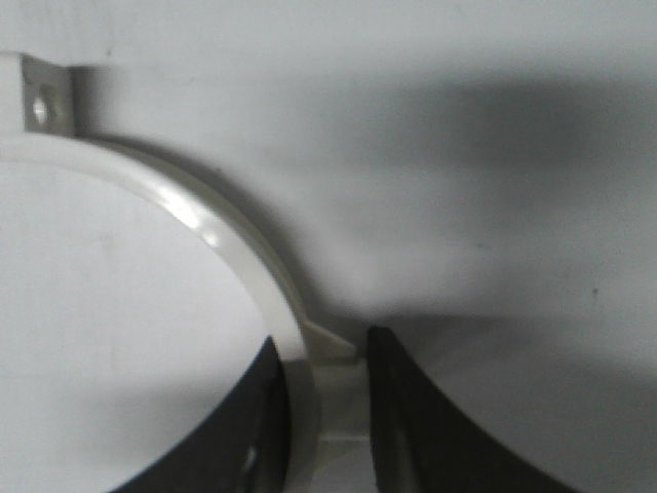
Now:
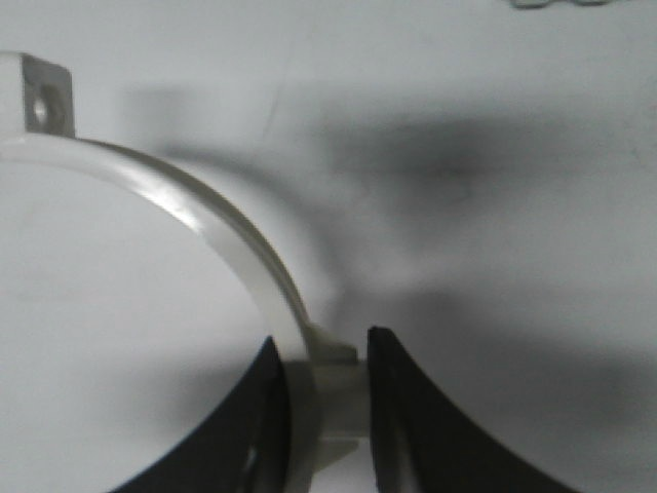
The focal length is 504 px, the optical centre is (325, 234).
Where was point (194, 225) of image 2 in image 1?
moved
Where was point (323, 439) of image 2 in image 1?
on the gripper
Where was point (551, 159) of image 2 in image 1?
out of view
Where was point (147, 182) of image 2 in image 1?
moved
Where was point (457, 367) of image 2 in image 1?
out of view
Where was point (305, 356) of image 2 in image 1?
on the gripper
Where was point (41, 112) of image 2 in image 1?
moved
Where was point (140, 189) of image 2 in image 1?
moved
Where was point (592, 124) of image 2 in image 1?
out of view
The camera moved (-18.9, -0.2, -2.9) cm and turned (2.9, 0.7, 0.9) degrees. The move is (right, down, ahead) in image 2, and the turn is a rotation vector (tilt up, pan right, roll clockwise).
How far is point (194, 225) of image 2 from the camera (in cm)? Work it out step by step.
Same point in image 1: it moved, so can't triangulate
Depth ≈ 10.1 cm
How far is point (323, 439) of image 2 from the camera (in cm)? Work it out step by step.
Same point in image 1: it moves with the camera, so can't triangulate
Depth ≈ 9.9 cm
